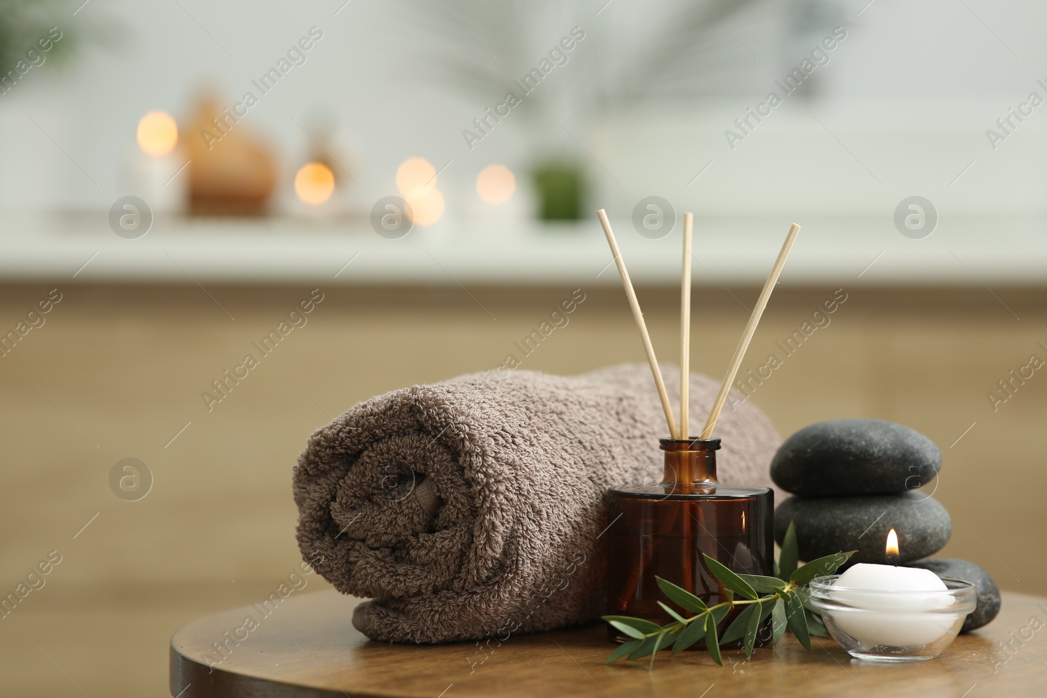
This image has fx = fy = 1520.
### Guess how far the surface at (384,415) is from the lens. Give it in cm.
61.3 centimetres.

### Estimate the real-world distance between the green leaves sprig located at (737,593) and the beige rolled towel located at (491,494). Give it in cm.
10.7 centimetres.

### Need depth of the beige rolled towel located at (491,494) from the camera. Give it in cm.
59.4 centimetres.

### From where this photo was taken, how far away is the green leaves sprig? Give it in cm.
60.5 centimetres.

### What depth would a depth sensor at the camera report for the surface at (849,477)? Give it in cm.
65.7 centimetres.

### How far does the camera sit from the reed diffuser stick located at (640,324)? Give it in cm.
63.9 centimetres.

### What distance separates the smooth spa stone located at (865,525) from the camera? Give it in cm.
65.1 centimetres.

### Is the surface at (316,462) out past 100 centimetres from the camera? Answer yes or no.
No.

